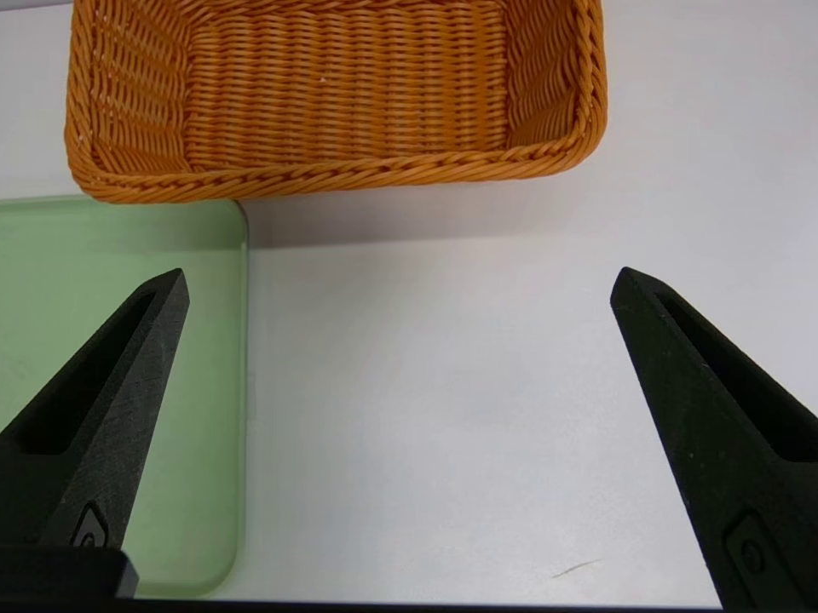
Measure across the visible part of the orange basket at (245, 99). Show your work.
Real size ~ 29.6 cm
Edges: (67, 101), (606, 101)
Size in the image = 606 - 67 = 539 px
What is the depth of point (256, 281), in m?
0.381
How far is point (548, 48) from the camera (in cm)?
31.6
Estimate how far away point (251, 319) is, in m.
0.377
